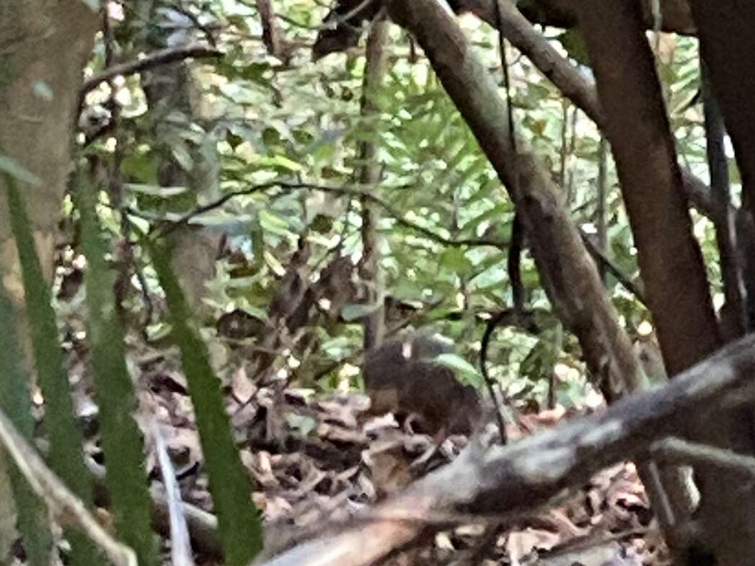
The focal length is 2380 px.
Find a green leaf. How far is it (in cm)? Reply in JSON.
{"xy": [228, 491], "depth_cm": 154.0}
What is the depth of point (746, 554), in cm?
197.9
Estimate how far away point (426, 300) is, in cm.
454.2
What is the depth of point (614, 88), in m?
2.009
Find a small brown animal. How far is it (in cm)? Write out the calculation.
Location: (420, 383)
Endpoints: (371, 350), (476, 423)
Span in pixels = √((476 − 371)² + (423 − 350)²) = 128 px
True span ≈ 22.2 cm
Depth = focal length × true span / span in pixels = 2380 × 22.2 / 128 = 412.8 cm
